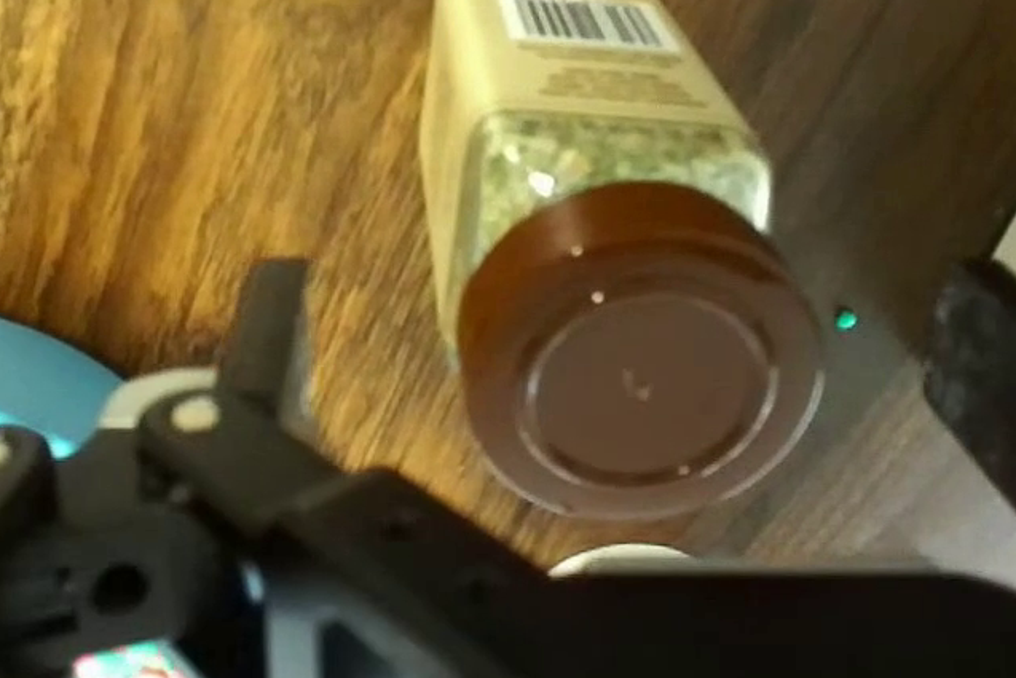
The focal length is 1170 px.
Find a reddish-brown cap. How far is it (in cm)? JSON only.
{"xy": [638, 334], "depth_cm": 13.9}
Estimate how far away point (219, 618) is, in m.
0.115
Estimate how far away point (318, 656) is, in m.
0.097
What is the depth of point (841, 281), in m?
0.267
